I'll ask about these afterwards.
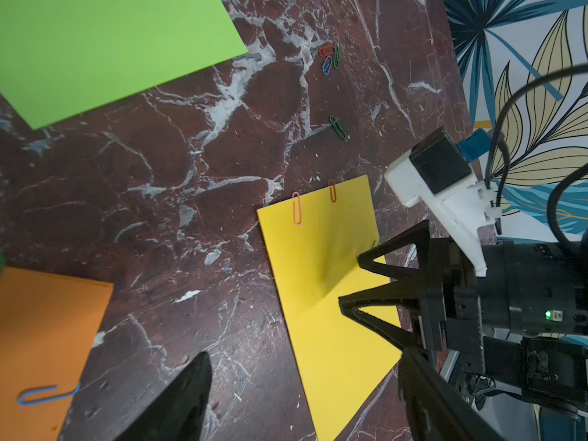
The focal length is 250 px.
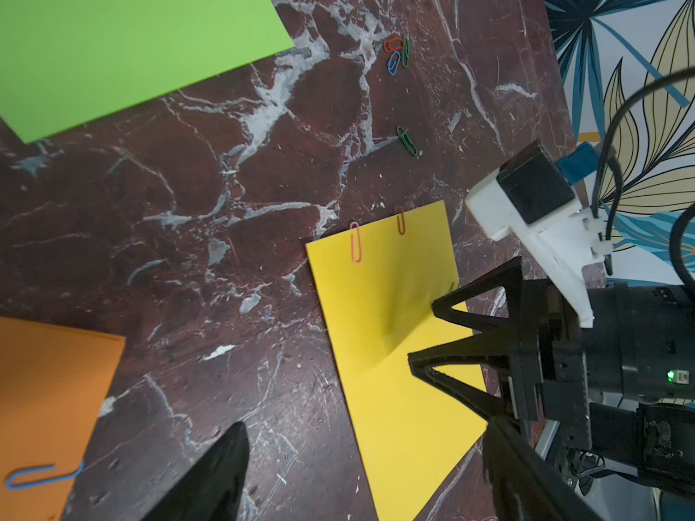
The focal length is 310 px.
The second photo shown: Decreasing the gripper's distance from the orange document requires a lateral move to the left.
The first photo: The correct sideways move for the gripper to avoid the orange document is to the right.
